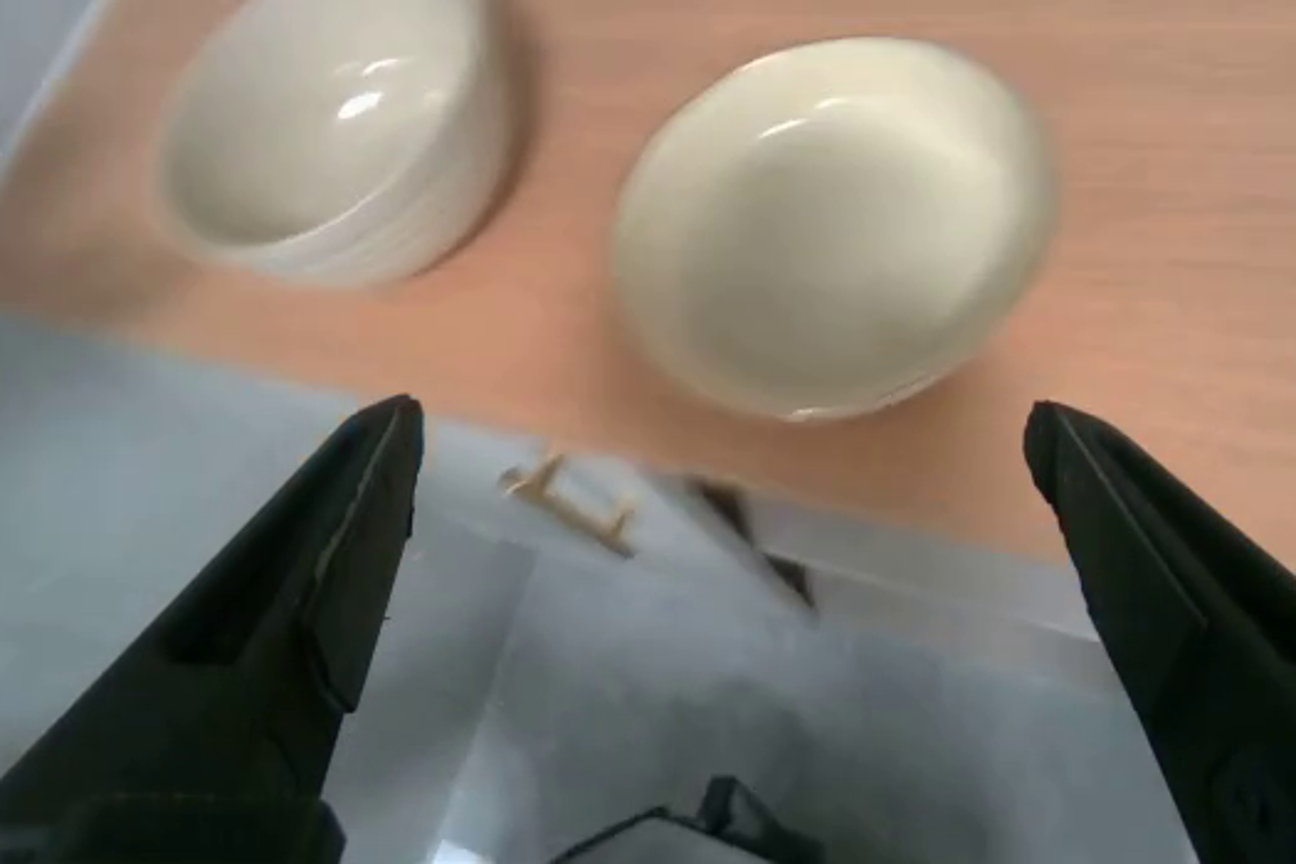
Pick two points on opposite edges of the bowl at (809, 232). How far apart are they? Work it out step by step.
Physical size ≈ 14.8 cm
Edges: (613, 260), (1056, 197)
Size in pixels = √((1056 − 613)² + (260 − 197)²) = 447 px
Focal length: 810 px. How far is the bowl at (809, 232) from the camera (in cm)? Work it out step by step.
Distance from the camera = focal length × physical size ÷ size in pixels = 810 × 14.8 ÷ 447 = 26.8 cm
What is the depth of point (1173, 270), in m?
0.250
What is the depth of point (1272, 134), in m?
0.259
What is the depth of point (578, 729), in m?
1.067
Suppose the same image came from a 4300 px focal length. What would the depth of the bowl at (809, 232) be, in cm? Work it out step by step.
Distance from the camera = focal length × physical size ÷ size in pixels = 4300 × 14.8 ÷ 447 = 142.4 cm
